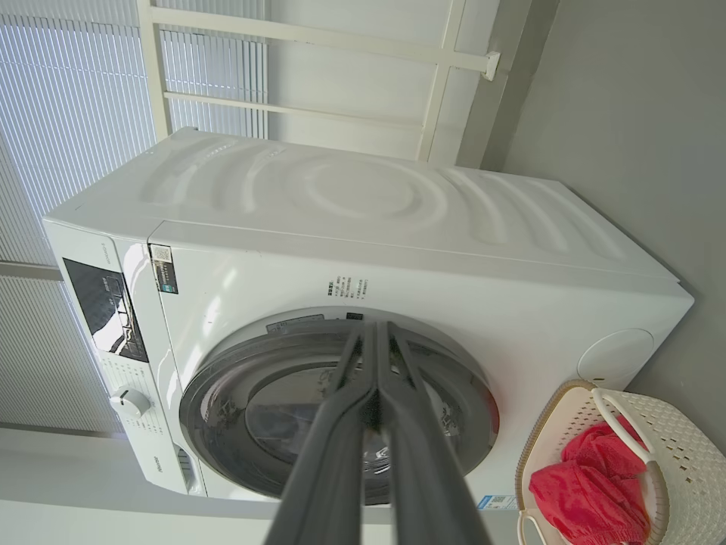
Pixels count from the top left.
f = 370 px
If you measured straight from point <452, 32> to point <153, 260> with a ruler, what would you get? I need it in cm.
Approx. 98.4 cm.
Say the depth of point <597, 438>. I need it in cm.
Approx. 49.5 cm.
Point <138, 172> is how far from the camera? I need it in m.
Approx. 0.545 m.
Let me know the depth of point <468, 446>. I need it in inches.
Approx. 21.6 in.
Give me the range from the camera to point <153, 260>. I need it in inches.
Approx. 16.8 in.
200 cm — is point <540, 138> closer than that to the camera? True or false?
True.
